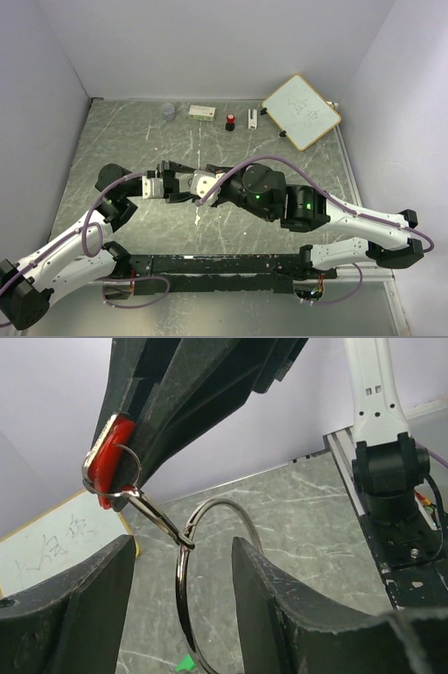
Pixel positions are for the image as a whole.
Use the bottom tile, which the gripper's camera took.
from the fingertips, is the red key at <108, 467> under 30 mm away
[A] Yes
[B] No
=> B
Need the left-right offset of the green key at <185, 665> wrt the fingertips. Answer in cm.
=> Left by 1.6 cm.
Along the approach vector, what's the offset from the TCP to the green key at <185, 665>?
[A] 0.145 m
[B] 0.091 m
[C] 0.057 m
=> C
